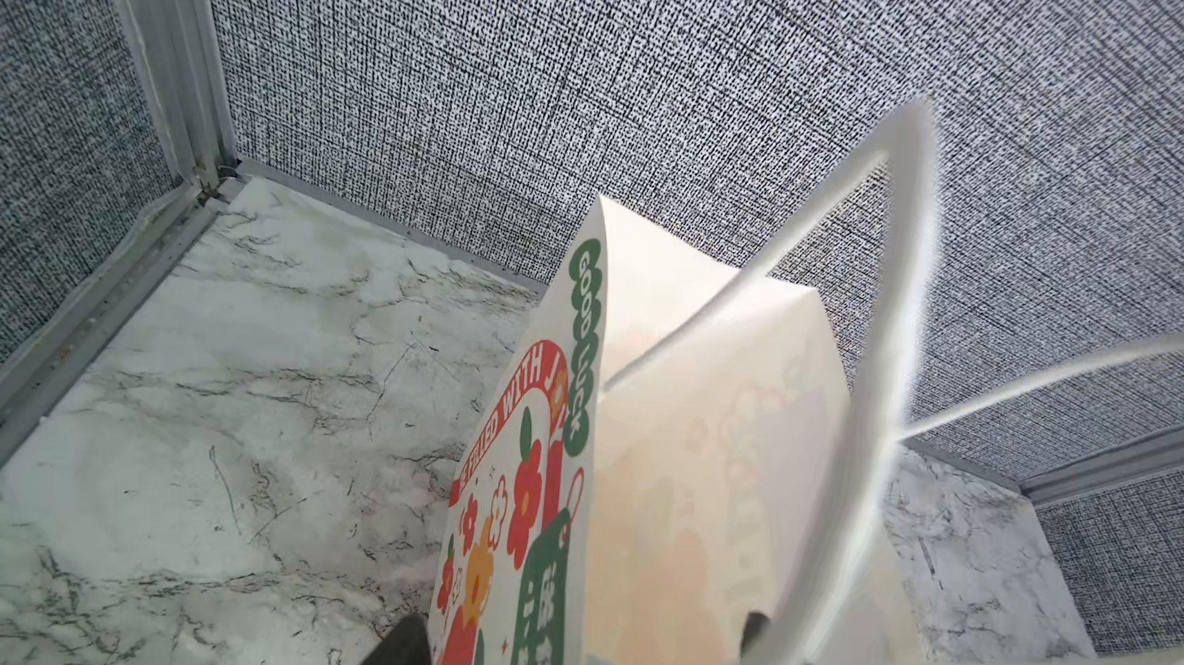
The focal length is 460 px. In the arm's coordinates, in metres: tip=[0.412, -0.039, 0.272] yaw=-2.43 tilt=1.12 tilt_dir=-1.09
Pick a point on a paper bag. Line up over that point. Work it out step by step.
Paper bag: at (578, 542)
Where the gripper would land: (524, 649)
Error right in the picture ≈ 0.002 m
Error up in the picture ≈ 0.017 m
Picture right, in the arm's axes = (cos(yaw), sin(yaw)) = (cos(-2.43), sin(-2.43)) = (-0.757, -0.653)
Picture up, in the arm's axes = (-sin(yaw), cos(yaw)) = (0.653, -0.757)
Move = error right × picture right + error up × picture up = 0.002 × (-0.757, -0.653) + 0.017 × (0.653, -0.757) = (0.010, -0.014) m
New position = tip + move = (0.412, -0.039) + (0.010, -0.014) = (0.422, -0.053) m
Distance to move = √(0.010² + (-0.014)²) = 0.017 m
Lined up before the move (within 0.02 m)? 0.017 < 0.02, so yes
